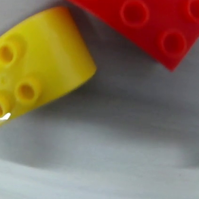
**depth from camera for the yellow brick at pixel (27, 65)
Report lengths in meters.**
0.067 m

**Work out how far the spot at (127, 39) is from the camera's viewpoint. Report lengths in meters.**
0.082 m

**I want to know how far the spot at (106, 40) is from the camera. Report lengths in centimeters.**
8.2 cm

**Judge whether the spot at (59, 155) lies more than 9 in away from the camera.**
No

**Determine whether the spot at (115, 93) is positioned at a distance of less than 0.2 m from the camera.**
Yes

